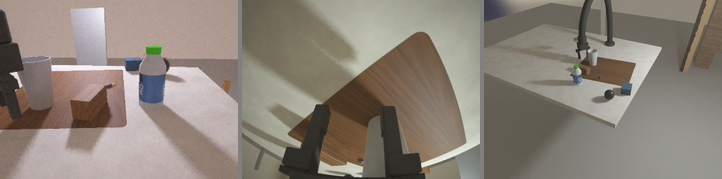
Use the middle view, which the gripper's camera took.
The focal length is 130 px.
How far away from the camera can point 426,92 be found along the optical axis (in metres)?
0.153

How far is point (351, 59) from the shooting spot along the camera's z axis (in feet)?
0.418

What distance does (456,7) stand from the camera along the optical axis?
3.26 inches

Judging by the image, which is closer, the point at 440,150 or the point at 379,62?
the point at 379,62

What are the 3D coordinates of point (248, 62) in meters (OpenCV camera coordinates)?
(-0.154, -0.038, 0.127)

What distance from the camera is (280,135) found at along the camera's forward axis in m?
0.253

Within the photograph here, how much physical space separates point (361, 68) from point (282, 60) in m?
0.093

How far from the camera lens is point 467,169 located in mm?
976

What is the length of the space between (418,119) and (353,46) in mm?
150

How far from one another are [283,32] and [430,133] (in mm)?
286

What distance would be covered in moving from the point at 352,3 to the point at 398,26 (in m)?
0.044

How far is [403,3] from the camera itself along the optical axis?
0.090 metres

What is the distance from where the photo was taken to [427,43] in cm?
11.2

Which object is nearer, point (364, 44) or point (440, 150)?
point (364, 44)

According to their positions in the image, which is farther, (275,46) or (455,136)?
(455,136)

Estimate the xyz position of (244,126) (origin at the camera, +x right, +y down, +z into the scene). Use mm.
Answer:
(-336, 105, 255)

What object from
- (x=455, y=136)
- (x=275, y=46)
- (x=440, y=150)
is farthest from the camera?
(x=440, y=150)

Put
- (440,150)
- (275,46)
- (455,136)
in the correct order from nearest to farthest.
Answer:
(275,46)
(455,136)
(440,150)

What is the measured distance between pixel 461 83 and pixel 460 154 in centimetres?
173.3

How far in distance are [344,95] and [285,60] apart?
0.083m

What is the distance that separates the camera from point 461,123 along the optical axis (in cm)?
20.4

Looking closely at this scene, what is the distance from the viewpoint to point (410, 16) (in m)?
0.096

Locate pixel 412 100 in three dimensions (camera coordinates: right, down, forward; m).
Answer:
(0.069, 0.014, 0.162)
